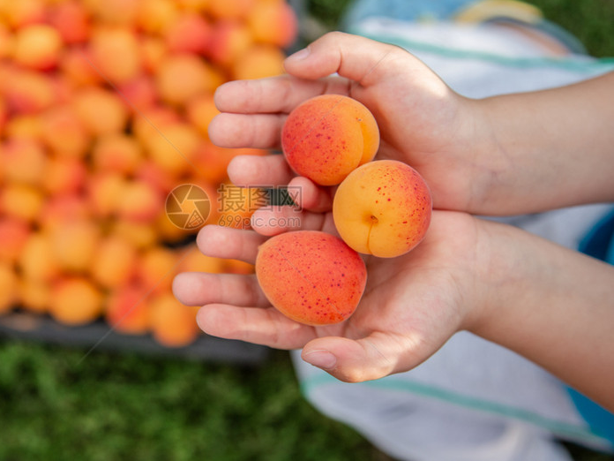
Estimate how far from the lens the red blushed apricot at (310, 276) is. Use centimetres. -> 28.0 cm.
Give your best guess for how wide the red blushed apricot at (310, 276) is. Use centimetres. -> 4.2 cm.
